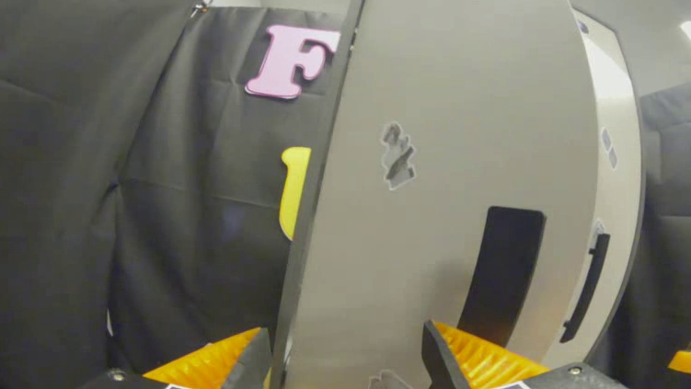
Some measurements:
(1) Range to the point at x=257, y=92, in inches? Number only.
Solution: 38.1
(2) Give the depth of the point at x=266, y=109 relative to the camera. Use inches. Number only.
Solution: 37.9
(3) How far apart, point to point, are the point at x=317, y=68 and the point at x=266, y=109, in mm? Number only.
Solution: 268
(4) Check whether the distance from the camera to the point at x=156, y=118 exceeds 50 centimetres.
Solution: Yes.
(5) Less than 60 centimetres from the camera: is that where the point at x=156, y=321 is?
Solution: No.
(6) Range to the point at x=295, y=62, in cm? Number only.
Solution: 99.4
